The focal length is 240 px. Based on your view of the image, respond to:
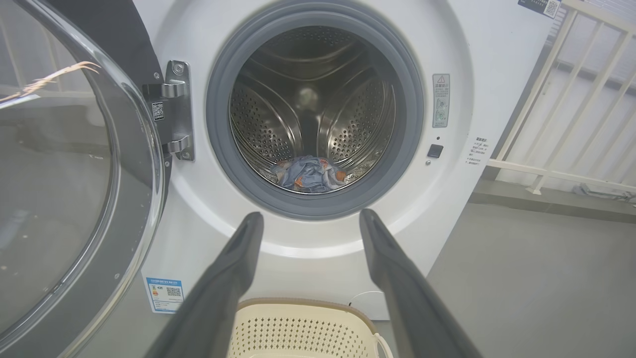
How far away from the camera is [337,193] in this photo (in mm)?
487

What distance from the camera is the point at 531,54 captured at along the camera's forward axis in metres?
0.334

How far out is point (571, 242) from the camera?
3.898ft

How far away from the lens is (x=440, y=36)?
0.328 meters

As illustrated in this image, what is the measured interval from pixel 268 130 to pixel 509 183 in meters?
1.653

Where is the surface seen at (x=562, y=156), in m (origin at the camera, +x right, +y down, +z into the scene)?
(1.454, -0.211, 1.400)

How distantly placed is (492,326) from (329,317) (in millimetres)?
527

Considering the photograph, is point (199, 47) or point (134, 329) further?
point (134, 329)

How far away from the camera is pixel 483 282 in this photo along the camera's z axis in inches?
33.06

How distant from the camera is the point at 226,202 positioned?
1.385 feet

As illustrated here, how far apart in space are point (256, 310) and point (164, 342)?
1.541ft

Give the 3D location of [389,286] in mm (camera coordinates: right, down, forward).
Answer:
(20, 28, 71)

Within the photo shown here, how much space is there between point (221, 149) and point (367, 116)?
0.486 m

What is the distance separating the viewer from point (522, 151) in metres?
1.438

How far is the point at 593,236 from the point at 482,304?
1.156m

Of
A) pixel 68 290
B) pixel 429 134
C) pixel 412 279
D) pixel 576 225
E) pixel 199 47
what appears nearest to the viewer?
pixel 412 279

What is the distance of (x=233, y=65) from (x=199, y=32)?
2.17 inches

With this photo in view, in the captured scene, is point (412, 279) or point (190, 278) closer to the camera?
point (412, 279)

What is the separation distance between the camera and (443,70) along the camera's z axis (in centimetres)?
35.2

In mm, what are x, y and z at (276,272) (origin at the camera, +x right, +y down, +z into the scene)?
(-88, 163, 487)

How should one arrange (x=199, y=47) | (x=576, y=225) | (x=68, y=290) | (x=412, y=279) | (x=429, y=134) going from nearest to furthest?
1. (x=412, y=279)
2. (x=68, y=290)
3. (x=199, y=47)
4. (x=429, y=134)
5. (x=576, y=225)

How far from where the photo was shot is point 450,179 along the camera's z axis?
16.60 inches

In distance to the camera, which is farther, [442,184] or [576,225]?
[576,225]
